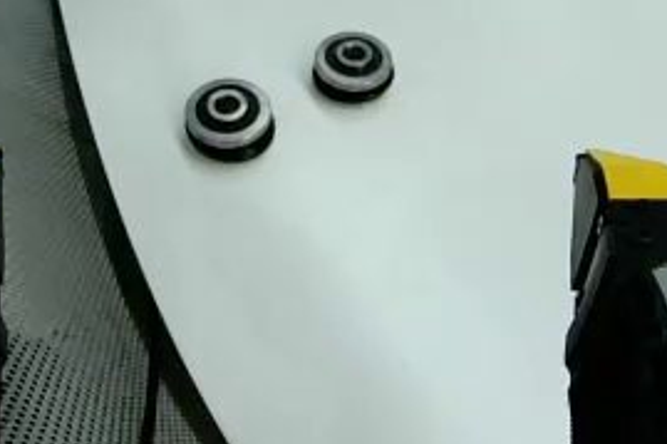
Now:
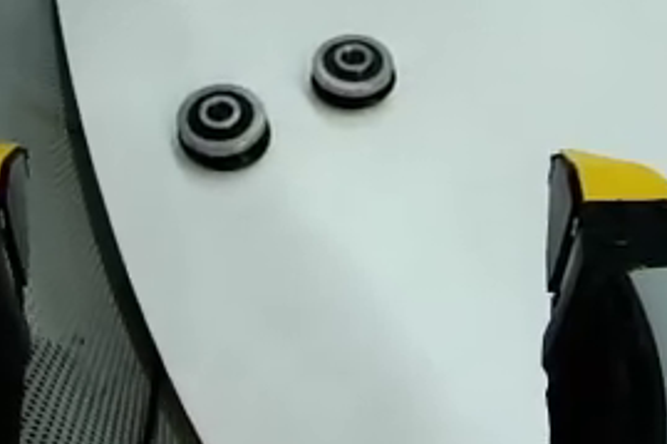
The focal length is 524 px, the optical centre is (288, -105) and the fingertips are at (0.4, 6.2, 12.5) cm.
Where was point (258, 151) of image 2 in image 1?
[263, 144]
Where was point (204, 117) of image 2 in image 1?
[211, 110]
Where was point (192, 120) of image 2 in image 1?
[199, 112]
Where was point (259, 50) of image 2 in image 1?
[255, 45]
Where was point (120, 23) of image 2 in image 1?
[120, 17]
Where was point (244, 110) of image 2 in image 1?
[250, 103]
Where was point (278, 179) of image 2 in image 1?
[283, 172]
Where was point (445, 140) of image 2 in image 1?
[442, 130]
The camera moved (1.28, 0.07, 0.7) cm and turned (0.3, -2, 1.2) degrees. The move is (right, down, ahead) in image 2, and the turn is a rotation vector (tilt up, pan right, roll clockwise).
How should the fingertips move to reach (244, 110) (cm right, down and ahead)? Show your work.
Match in image 1: (250, 103)
Lens distortion: significant, but it mostly cancels in the depth
Without the rotation = (250, 103) rotated by (-0.3, 2, -1.2) degrees = (273, 106)
Disparity in x = 273 - 244 = 29 px
Pixels from centre = 273 - 288 = -15 px
Depth = (focal length × move right - pixels from centre × move ahead) / disparity = (524 × 1.28 - (-15) × 0.7) / 29 = (670.72 - (-10.5)) / 29 = 681.22 / 29 = 23.5 cm
Right of the camera ≈ -2.1 cm
Down from the camera ≈ 10.2 cm
Offset = (right, down, depth) - fingertips = (-2.1, 10.2, 23.5) - (0.4, 6.2, 12.5) = (-2.5, 4.0, 11.0) cm
Between the fingers? no
